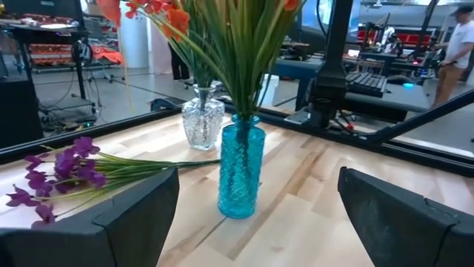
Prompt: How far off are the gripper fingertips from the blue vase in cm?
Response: 19.0 cm.

